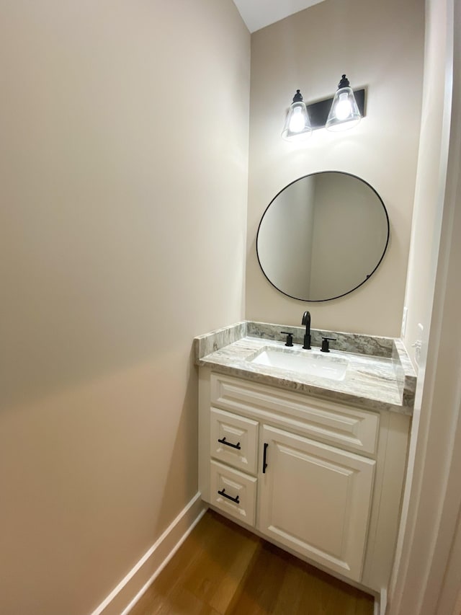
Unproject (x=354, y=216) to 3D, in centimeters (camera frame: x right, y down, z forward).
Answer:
(68, -50, 140)

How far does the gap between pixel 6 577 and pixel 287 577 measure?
108 centimetres

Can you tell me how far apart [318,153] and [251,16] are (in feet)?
2.81

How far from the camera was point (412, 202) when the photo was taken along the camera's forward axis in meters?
1.26

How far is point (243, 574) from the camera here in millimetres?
1138

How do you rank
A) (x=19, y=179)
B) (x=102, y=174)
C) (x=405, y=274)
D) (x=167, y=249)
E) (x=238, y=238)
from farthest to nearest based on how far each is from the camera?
(x=238, y=238)
(x=405, y=274)
(x=167, y=249)
(x=102, y=174)
(x=19, y=179)

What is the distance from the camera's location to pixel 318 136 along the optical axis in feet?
4.66

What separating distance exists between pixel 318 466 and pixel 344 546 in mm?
320

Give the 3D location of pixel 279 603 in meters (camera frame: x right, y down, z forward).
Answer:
(0.20, 1.20, 1.04)

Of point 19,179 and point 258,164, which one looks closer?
point 19,179

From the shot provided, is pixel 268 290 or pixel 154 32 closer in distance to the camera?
pixel 154 32

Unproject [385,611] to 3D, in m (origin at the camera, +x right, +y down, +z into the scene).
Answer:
(0.54, 1.05, 0.88)

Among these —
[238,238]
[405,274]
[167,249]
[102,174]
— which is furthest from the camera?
[238,238]

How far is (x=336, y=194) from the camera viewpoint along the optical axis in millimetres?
1427

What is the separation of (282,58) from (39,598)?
8.35 feet

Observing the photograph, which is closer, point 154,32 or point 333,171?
point 154,32

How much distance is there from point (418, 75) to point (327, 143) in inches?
17.5

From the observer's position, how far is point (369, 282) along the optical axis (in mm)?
1387

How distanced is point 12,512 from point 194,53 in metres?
1.76

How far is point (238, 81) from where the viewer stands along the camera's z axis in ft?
4.77

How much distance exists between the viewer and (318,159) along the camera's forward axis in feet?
4.73

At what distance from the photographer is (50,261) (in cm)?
69

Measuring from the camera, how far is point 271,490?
1159 mm
